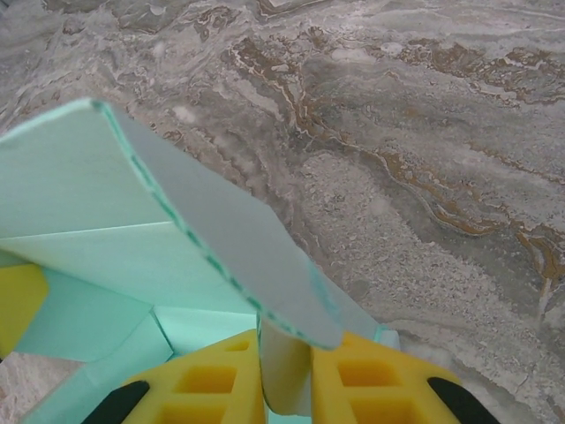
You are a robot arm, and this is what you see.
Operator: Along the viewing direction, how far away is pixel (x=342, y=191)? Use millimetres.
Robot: 236 mm from the camera.
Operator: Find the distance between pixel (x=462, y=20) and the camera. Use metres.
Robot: Roughly 0.259 m from the viewpoint.
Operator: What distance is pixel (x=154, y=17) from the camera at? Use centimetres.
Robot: 40.2 cm or so.
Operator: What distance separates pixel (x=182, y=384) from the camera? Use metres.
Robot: Its depth is about 0.067 m.
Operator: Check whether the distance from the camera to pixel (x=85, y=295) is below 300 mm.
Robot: Yep.
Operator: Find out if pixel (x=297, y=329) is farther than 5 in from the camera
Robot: Nope.
